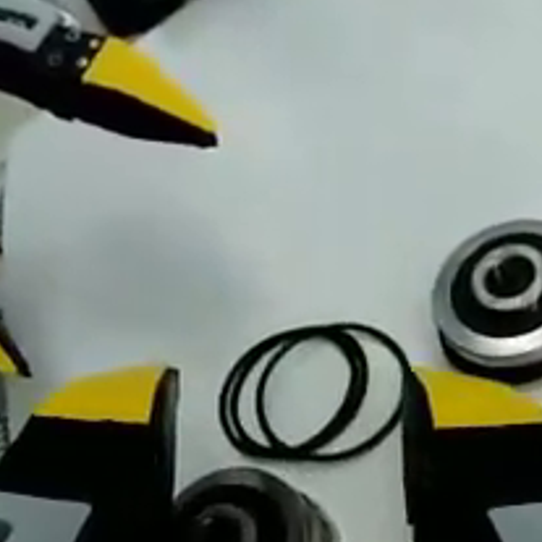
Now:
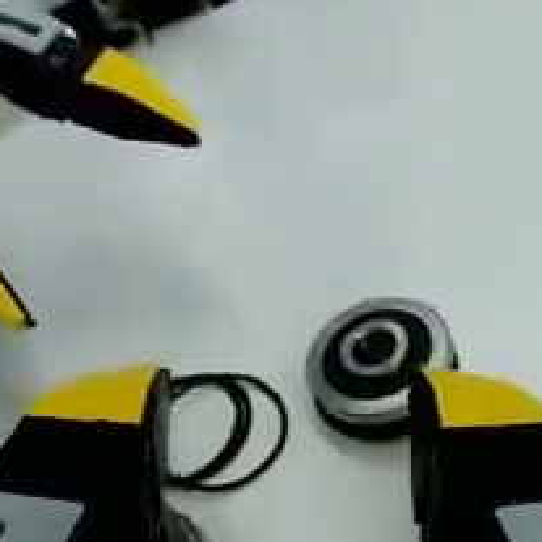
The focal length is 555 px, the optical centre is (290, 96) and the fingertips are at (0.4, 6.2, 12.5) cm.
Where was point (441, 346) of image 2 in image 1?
out of view
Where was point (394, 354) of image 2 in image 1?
[533, 283]
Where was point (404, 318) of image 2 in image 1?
[540, 241]
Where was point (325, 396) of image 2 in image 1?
[457, 338]
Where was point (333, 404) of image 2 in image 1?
[467, 346]
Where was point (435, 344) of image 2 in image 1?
out of view
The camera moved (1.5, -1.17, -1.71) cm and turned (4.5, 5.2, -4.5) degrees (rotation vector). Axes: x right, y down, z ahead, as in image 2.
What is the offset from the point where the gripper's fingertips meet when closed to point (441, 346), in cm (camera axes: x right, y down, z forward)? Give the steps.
Match in image 1: out of view, so can't triangulate
Estimated depth ≈ 13.3 cm
Right of the camera ≈ 4.0 cm
Down from the camera ≈ 6.6 cm
Offset = (right, down, depth) − fingertips = (4.0, 6.6, 13.3) − (0.4, 6.2, 12.5) = (3.6, 0.4, 0.8) cm
Would closing now pinch that exact spot? maybe
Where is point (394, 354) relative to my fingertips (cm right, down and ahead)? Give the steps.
Match in image 1: (533, 283)
Lens distortion: too large to triangulate
Estimated depth ≈ 13.5 cm
Right of the camera ≈ 2.8 cm
Down from the camera ≈ 6.9 cm
Offset = (right, down, depth) − fingertips = (2.8, 6.9, 13.5) − (0.4, 6.2, 12.5) = (2.4, 0.7, 1.0) cm
Would closing now pinch that exact spot? maybe
